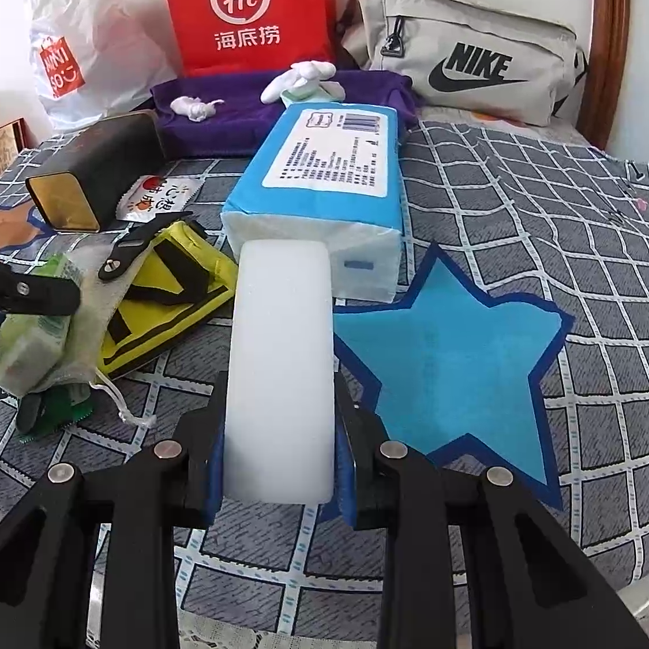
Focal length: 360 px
Prompt: How wide do my fingers need to spread to hold the white sponge block? Reply in plain English.
Response: Approximately 1.2 in.

Prompt: Depth of the purple towel from the viewer? Reply in plain English.
Response: I'd estimate 11.6 in.

